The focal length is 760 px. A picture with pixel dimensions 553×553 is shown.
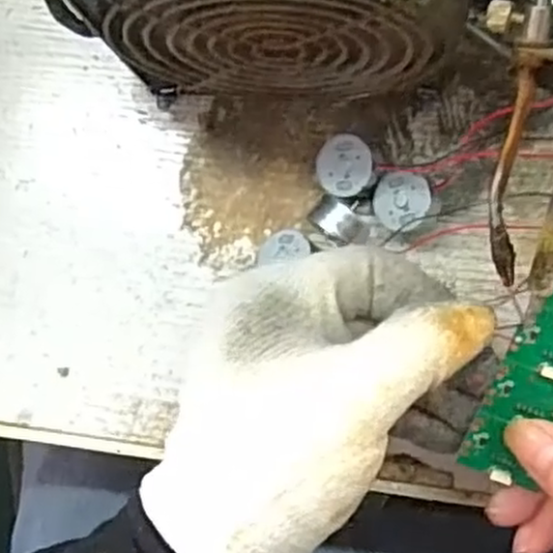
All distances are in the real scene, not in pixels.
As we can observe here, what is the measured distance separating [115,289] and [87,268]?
0.59 inches

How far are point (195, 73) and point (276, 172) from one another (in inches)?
2.16

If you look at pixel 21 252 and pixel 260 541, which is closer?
pixel 260 541

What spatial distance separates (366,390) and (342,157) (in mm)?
116

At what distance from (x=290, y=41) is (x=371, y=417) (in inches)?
4.90

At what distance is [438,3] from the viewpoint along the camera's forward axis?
22.8 cm

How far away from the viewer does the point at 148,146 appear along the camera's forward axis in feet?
1.058

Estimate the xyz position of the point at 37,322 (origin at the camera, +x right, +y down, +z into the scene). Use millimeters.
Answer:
(-100, 19, 320)

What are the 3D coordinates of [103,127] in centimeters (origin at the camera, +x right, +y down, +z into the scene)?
(-7.3, -6.4, 32.5)

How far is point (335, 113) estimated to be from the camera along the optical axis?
0.313 metres

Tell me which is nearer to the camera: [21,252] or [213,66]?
[213,66]

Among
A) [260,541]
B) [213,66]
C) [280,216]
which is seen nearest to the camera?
[260,541]

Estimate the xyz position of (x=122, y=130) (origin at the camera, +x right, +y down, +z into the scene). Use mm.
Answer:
(-65, -62, 324)

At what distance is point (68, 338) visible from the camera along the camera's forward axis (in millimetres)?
319

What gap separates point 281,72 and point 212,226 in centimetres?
7.3

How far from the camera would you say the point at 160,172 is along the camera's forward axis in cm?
32.1

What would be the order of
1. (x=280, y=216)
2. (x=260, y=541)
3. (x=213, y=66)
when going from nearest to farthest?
(x=260, y=541), (x=213, y=66), (x=280, y=216)

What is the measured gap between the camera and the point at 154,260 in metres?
0.317

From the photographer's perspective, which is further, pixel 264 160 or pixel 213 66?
pixel 264 160

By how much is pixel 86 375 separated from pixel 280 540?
0.133m

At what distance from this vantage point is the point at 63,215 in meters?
0.322

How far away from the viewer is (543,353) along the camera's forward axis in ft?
0.781

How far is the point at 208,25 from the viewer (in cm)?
24.1
